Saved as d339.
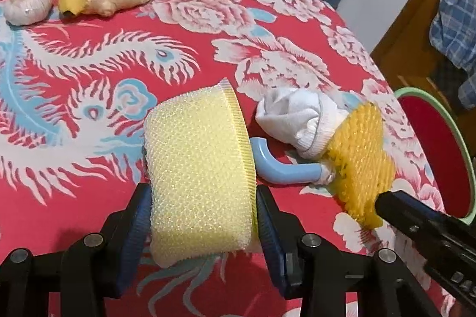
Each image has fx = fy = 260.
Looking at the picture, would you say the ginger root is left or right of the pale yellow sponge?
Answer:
Left
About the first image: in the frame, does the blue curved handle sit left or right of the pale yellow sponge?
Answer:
Right
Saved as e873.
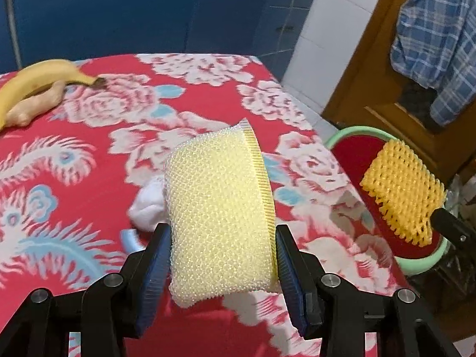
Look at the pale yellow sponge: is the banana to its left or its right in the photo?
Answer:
Left
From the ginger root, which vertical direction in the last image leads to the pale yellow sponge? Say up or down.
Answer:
Down
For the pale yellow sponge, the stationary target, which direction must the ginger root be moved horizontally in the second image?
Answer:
Right
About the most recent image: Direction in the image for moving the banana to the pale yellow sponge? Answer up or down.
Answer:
Down
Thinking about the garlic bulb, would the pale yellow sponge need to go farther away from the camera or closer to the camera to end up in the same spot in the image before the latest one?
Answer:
Farther
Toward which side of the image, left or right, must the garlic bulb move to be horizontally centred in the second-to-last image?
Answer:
Right
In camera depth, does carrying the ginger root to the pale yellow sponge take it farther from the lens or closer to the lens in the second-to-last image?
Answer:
Closer
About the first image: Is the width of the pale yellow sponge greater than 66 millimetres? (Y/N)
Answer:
N
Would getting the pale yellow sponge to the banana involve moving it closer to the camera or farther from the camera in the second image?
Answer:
Farther
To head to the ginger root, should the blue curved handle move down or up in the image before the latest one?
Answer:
Up
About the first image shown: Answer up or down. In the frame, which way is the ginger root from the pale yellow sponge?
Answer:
Up
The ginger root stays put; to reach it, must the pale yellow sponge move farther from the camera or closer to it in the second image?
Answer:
Farther
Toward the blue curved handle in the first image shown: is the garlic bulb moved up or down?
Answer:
Down
